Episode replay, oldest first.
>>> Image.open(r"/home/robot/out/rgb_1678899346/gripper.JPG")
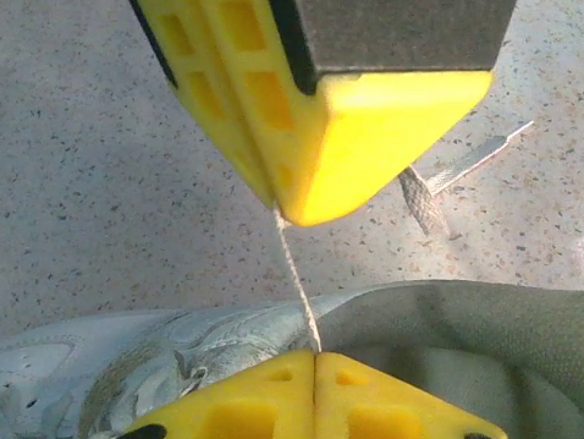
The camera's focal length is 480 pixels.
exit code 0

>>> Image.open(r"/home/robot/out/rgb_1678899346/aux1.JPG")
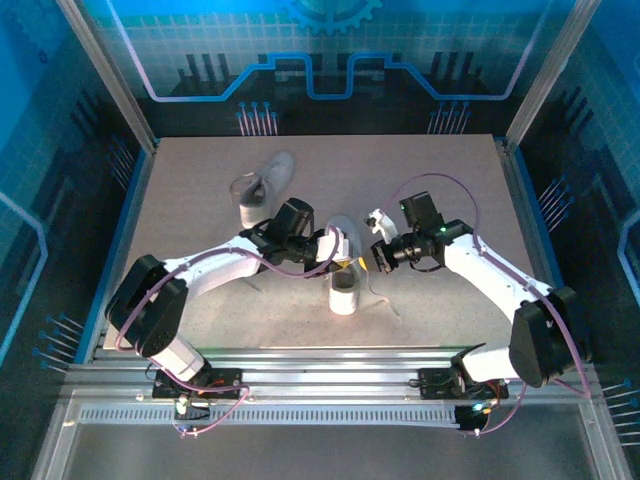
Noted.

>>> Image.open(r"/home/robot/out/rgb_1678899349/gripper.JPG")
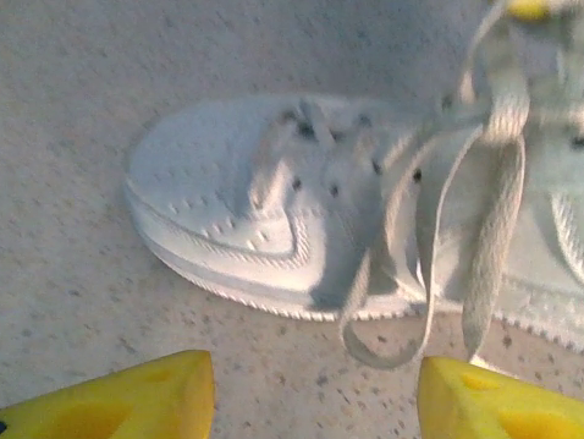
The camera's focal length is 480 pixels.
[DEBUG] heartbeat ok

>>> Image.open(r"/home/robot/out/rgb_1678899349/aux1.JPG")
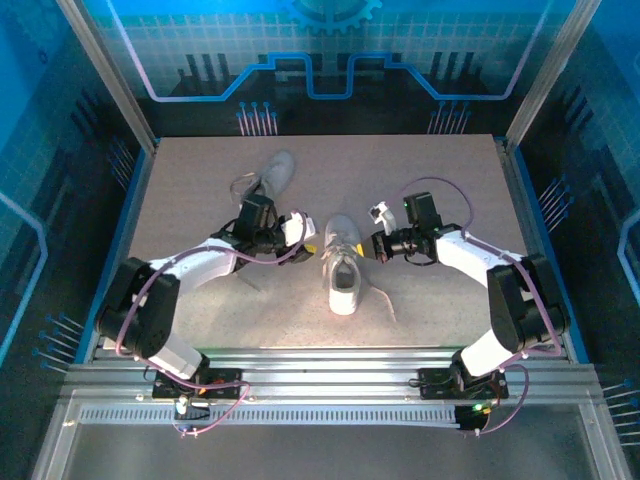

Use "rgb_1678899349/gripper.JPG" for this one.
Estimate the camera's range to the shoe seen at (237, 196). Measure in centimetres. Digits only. 15.9
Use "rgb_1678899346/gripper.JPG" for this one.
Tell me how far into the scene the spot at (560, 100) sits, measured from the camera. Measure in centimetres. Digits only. 24.7
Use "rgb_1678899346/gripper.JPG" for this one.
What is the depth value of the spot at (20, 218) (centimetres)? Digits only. 28.0
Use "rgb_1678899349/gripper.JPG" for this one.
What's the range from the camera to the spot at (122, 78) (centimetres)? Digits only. 29.4
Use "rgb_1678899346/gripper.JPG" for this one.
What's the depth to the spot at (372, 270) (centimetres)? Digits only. 22.8
